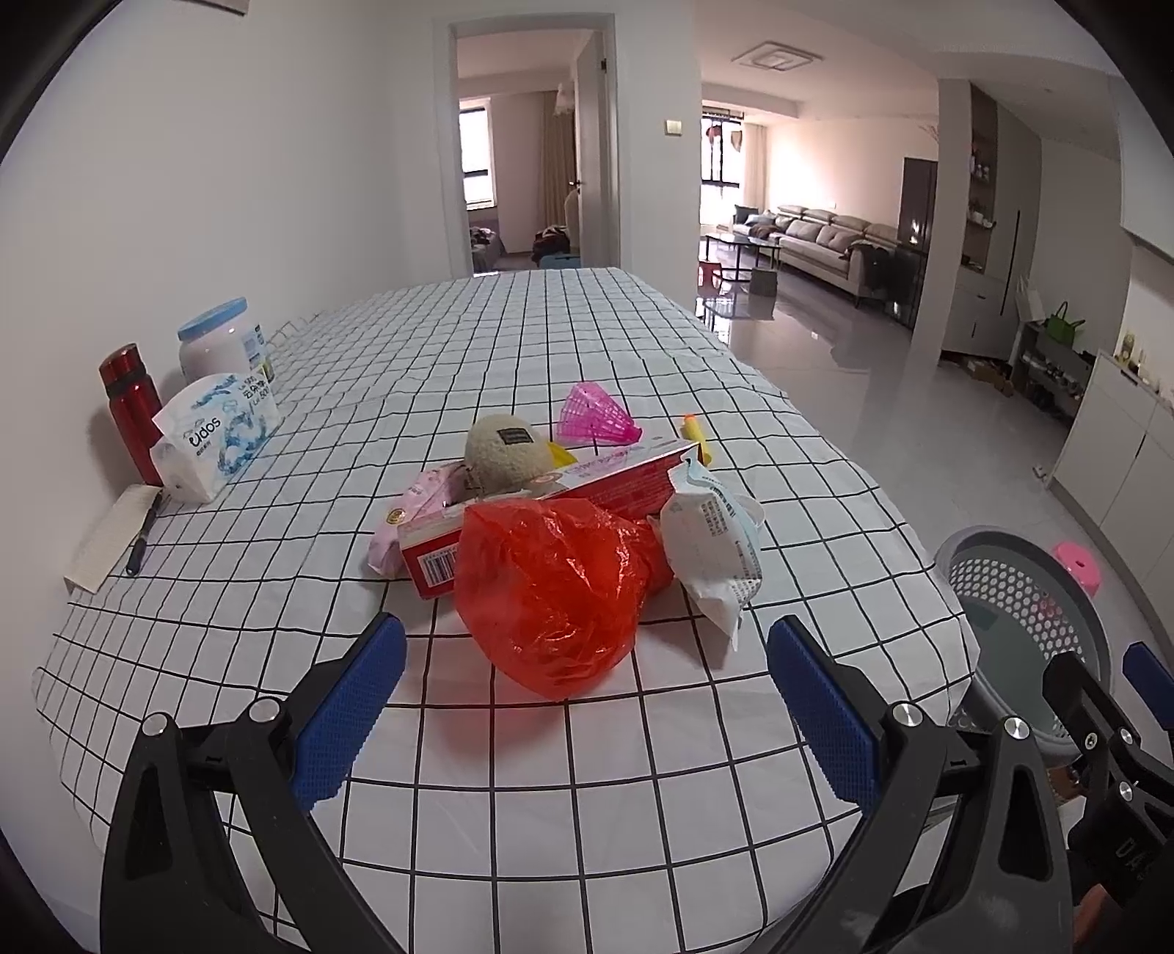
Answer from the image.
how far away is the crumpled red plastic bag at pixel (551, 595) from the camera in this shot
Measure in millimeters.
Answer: 179 mm
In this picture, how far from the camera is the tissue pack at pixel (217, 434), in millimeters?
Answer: 363 mm
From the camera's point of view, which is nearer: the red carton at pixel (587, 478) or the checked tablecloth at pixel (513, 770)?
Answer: the checked tablecloth
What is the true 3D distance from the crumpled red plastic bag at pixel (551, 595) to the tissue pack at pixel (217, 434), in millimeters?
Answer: 440 mm
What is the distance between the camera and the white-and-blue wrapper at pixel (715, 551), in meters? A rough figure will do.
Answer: 0.23 m
